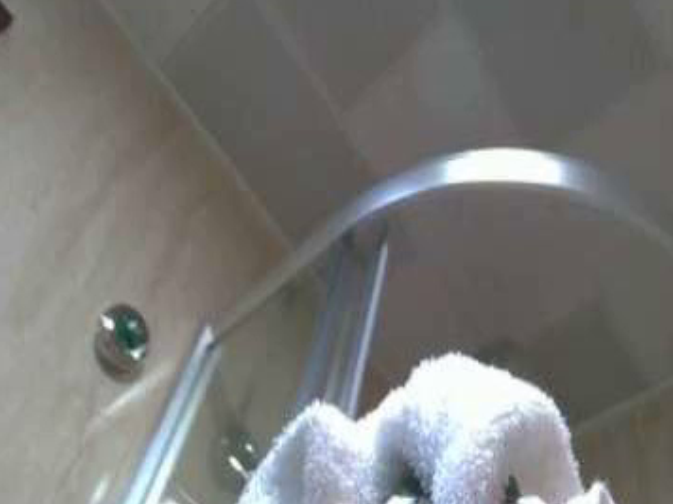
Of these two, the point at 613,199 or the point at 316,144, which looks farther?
the point at 316,144

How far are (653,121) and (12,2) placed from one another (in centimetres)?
123.6

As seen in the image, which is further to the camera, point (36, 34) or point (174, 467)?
point (36, 34)

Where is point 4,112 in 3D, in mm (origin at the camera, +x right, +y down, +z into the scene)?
(-559, -177, 1153)

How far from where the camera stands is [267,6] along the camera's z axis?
1.300 m

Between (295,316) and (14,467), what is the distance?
0.455m

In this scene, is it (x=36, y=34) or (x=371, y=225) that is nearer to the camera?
(x=371, y=225)

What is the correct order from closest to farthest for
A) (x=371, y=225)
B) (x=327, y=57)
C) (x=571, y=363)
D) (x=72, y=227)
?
1. (x=371, y=225)
2. (x=72, y=227)
3. (x=327, y=57)
4. (x=571, y=363)

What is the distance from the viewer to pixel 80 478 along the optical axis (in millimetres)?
1000

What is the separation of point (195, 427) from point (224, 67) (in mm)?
594

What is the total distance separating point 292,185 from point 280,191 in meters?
0.032

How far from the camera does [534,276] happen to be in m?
1.391

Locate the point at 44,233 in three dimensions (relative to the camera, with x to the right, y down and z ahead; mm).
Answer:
(-485, -22, 1122)

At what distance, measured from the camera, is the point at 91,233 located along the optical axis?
46.66 inches

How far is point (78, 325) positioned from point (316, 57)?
0.597m

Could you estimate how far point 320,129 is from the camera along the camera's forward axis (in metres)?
1.387

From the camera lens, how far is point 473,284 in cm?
144.1

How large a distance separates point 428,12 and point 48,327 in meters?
0.791

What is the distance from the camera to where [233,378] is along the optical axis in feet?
3.972

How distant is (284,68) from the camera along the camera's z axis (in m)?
1.349

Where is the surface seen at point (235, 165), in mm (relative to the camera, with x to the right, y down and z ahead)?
(-226, -150, 1487)

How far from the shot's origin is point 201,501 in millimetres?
1059

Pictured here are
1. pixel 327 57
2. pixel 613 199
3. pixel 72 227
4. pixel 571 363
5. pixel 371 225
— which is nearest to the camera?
pixel 613 199
